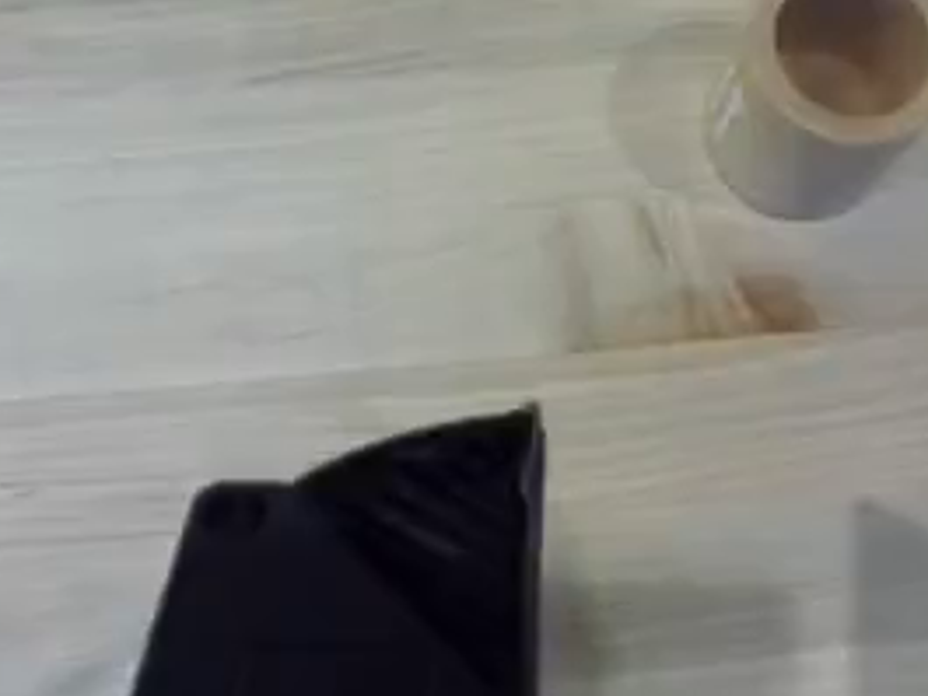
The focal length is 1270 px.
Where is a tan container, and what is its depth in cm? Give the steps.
Position in the image: (884, 71)
Endpoints: (744, 48), (927, 127)
Apparent size = sqrt((927 - 744)^2 + (127 - 48)^2) = 199 px
True size ≈ 5.2 cm
Distance from the camera = focal length * true size / apparent size = 1270 * 5.2 / 199 = 33.2 cm
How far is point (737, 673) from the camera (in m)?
0.350
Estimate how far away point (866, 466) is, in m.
0.368
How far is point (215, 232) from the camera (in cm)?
36.9
